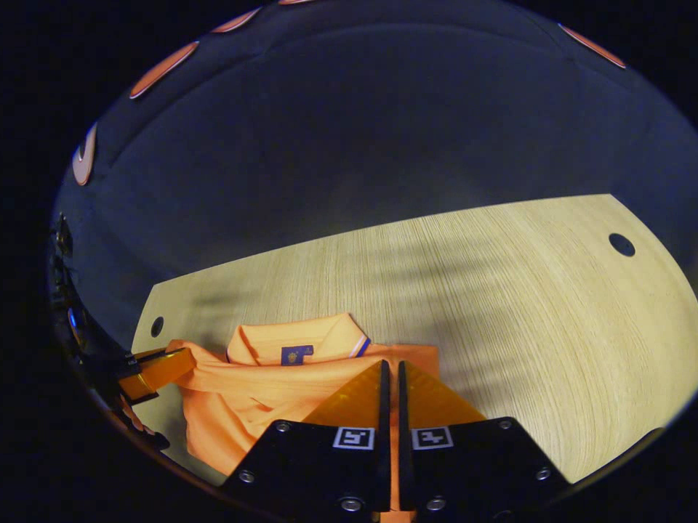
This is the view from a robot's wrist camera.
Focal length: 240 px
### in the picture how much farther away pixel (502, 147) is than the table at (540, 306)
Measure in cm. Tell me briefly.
by 2.8 centimeters

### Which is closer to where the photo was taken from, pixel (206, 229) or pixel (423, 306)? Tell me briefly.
Pretty sure it's pixel (423, 306).

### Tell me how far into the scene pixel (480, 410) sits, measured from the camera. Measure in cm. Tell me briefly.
The depth is 12.4 centimeters.

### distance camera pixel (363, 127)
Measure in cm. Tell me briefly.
19.3 centimeters, roughly.

